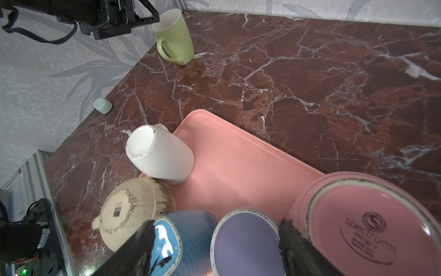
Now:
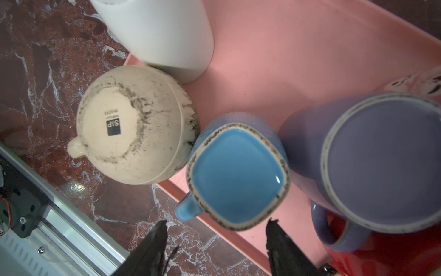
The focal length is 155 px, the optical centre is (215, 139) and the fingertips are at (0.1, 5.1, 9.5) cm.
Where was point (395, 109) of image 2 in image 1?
[250, 218]
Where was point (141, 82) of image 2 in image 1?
[137, 189]
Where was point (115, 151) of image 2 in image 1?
[113, 226]
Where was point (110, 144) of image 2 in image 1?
[112, 221]
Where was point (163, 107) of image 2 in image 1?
[144, 203]
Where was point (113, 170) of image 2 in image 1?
[108, 238]
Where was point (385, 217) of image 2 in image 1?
out of view
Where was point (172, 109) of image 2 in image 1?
[149, 204]
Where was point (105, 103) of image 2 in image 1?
[117, 198]
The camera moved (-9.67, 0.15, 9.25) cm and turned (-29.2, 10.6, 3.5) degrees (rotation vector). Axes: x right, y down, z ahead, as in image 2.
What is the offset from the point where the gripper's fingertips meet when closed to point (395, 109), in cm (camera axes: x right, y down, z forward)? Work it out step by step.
In image 1: (250, 218)
Lens distortion: small
Corrected for the turn = (250, 218) rotated by (29.2, -10.6, -3.5) degrees = (220, 131)
Disparity in x = 220 - 395 = -175 px
Pixels from centre = 220 - 215 = 5 px
Depth = (focal length * move right - pixels from centre * move ahead) / disparity = (155 * (-9.67) - 5 * 9.25) / (-175) = (-1498.85 - 46.25) / (-175) = -1545.1 / (-175) = 8.8 cm
Right of the camera = (x - centre x) * depth / focal length = (395 - 215) * 8.8 / 155 = 10.2 cm
Down from the camera = (y - centre y) * depth / focal length = (109 - 139) * 8.8 / 155 = -1.7 cm
Offset = (right, down, depth) - fingertips = (10.2, -1.7, 8.8) - (0.1, 5.1, 9.5) = (10.1, -6.8, -0.7) cm
Would closing now pinch that exact spot? no
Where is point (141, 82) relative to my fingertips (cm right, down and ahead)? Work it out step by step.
In image 1: (137, 189)
Lens distortion: small
Corrected for the turn = (137, 189) rotated by (29.2, -10.6, -3.5) degrees = (102, 115)
Disparity in x = 102 - 141 = -39 px
Pixels from centre = 102 - 215 = -113 px
Depth = (focal length * move right - pixels from centre * move ahead) / disparity = (155 * (-9.67) - (-113) * 9.25) / (-39) = (-1498.85 - (-1045.25)) / (-39) = -453.6 / (-39) = 11.6 cm
Right of the camera: about -5.5 cm
Down from the camera: about -3.9 cm
Offset = (right, down, depth) - fingertips = (-5.5, -3.9, 11.6) - (0.1, 5.1, 9.5) = (-5.6, -9.0, 2.1) cm
Would closing now pinch that exact spot? no
